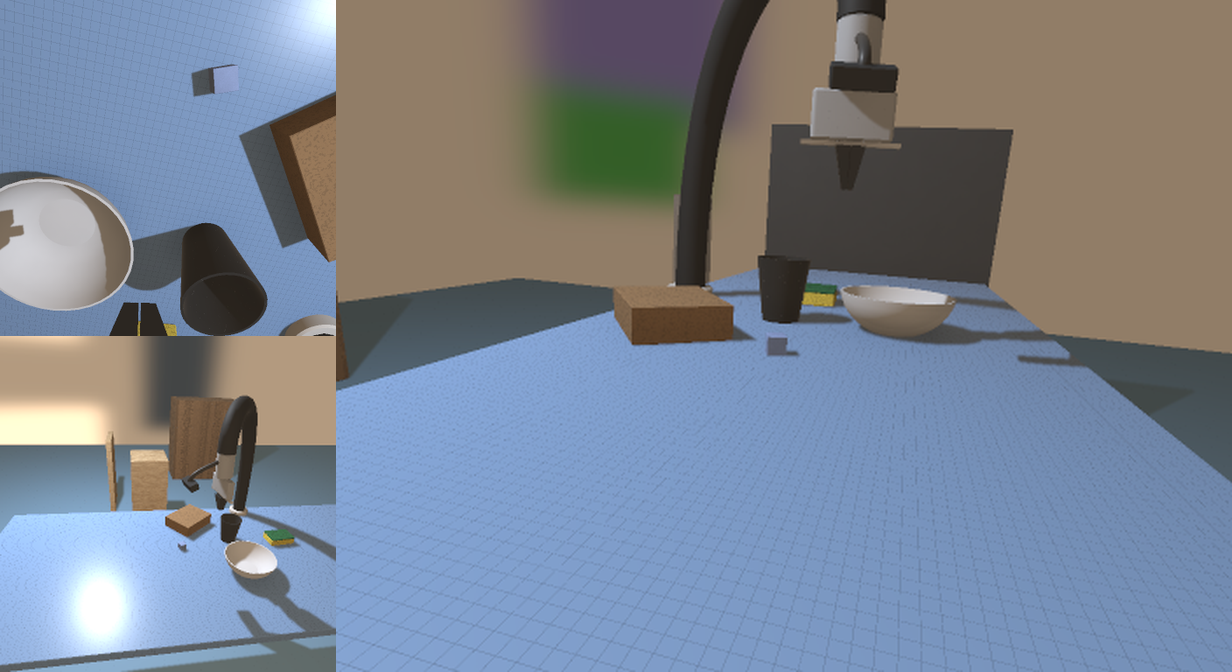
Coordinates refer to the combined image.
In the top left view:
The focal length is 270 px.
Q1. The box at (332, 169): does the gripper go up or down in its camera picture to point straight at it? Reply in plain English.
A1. Shift up.

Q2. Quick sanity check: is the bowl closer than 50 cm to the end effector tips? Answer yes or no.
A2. yes

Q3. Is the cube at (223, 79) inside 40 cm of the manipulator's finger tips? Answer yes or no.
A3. yes

